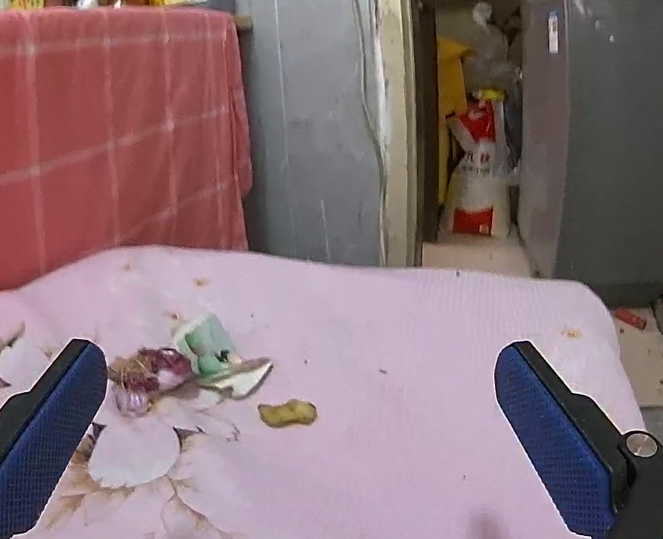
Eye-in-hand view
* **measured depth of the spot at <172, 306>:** 321 mm
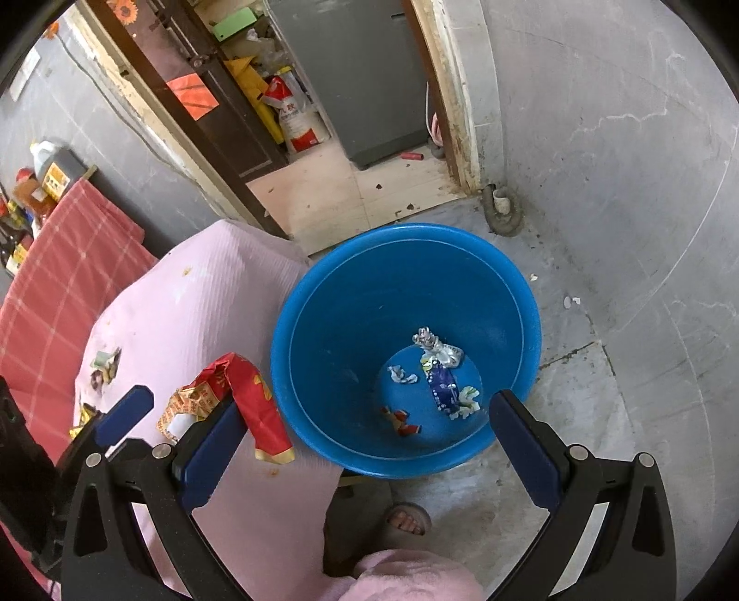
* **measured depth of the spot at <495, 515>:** 437 mm
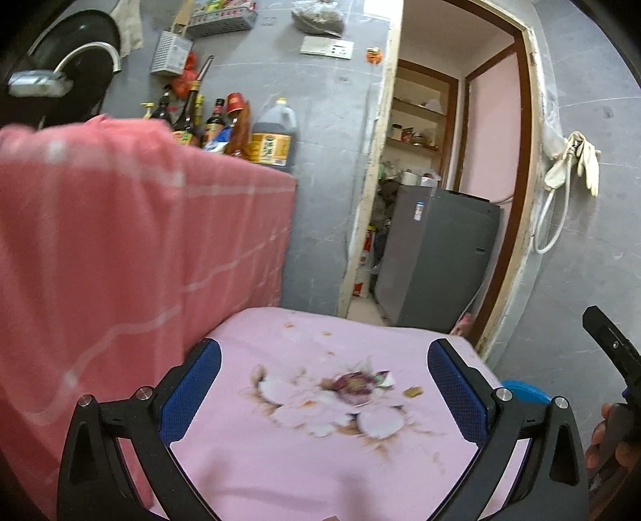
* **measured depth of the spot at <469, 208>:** 1080 mm
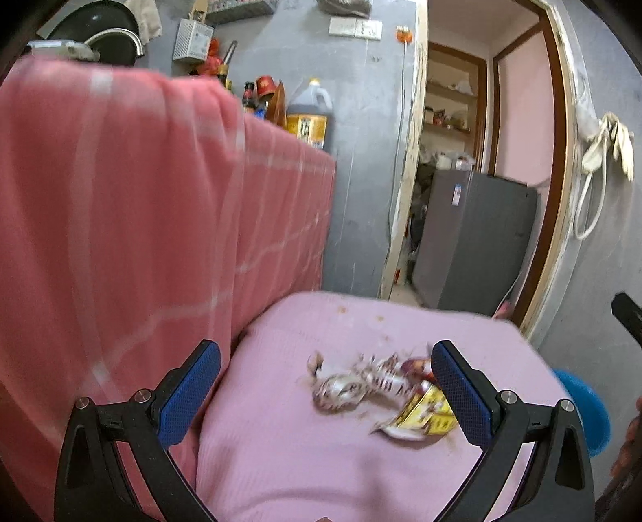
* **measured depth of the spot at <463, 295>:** 1159 mm
